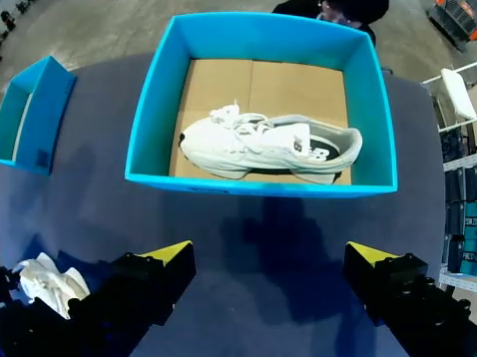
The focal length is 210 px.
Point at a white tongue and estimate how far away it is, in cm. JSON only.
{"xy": [292, 136], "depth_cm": 29.2}
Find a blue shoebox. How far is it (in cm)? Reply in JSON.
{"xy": [254, 36], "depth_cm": 34.7}
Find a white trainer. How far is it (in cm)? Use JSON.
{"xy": [231, 144], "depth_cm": 29.9}
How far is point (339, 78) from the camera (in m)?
0.435
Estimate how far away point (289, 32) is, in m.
0.333
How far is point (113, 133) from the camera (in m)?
0.371
